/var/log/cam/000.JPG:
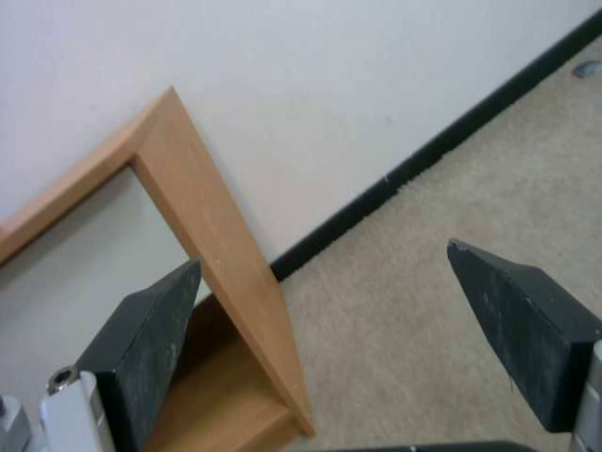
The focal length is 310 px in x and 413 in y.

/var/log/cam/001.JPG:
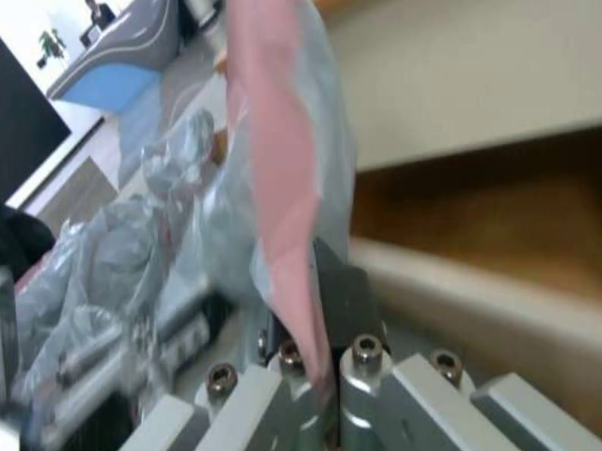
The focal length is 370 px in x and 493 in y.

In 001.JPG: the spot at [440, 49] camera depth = 13.5 in
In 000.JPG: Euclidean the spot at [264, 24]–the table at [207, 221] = 14.5 in
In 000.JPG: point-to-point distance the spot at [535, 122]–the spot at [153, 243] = 36.1 in
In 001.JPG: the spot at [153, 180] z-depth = 40.9 in
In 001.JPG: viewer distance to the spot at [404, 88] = 15.1 in
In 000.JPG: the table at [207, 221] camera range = 18.0 in
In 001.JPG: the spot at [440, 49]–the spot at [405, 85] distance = 1.8 in
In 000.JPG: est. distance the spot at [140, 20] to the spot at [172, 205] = 15.4 in
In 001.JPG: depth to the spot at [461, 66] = 13.6 in
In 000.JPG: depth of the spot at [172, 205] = 14.1 in
